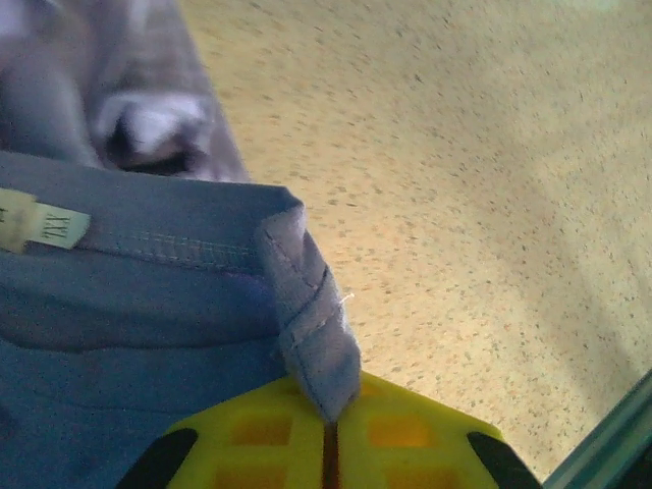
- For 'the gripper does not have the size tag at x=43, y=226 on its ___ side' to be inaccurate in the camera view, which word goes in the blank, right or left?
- left
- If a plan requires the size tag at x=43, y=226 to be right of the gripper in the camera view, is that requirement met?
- no
